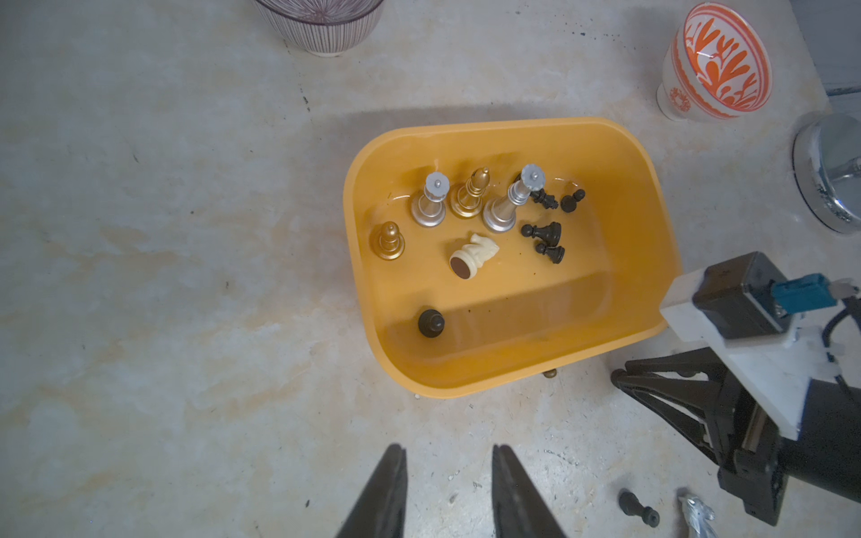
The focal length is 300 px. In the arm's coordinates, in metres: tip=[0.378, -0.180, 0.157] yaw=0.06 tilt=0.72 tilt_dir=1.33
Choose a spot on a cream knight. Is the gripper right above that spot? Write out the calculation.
Cream knight: at (475, 253)
Where the gripper would land: (391, 391)
Gap right in the image ≈ 0.062 m
Gap up in the image ≈ 0.100 m
Image right, in the arm's axes = (cos(yaw), sin(yaw)) = (cos(0.06), sin(0.06)) = (0.998, 0.060)
Image up, in the arm's axes = (-sin(yaw), cos(yaw)) = (-0.060, 0.998)
Move = gap right × image right + gap up × image up = 0.062 × (0.998, 0.060) + 0.100 × (-0.060, 0.998) = (0.056, 0.104) m
Goal = tip + move = (0.378, -0.180) + (0.056, 0.104) = (0.434, -0.076) m
Distance to move = √(0.056² + 0.104²) = 0.118 m
Lined up (within 0.02 m)? 0.118 ≥ 0.02, so no
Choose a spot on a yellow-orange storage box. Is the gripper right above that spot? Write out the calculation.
Yellow-orange storage box: at (513, 126)
Where the gripper would land: (391, 391)
Gap right in the image ≈ 0.075 m
Gap up in the image ≈ 0.177 m
Image right, in the arm's axes = (cos(yaw), sin(yaw)) = (cos(0.06), sin(0.06)) = (0.998, 0.060)
Image up, in the arm's axes = (-sin(yaw), cos(yaw)) = (-0.060, 0.998)
Move = gap right × image right + gap up × image up = 0.075 × (0.998, 0.060) + 0.177 × (-0.060, 0.998) = (0.064, 0.181) m
Goal = tip + move = (0.378, -0.180) + (0.064, 0.181) = (0.442, 0.001) m
Distance to move = √(0.064² + 0.181²) = 0.192 m
Lined up (within 0.02 m)? 0.192 ≥ 0.02, so no
